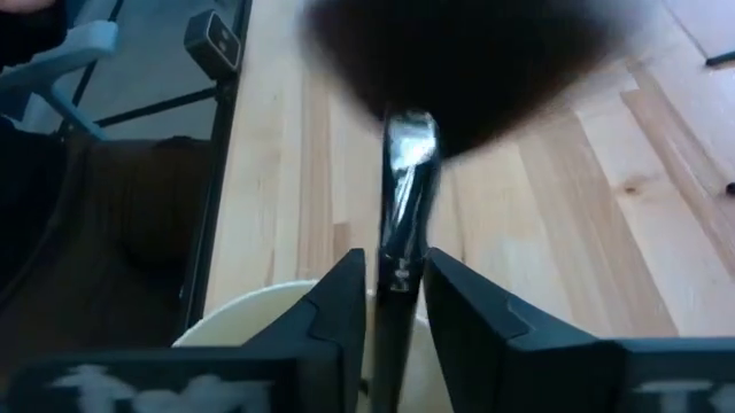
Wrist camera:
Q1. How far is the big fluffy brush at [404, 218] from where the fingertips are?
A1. Roughly 20 millimetres.

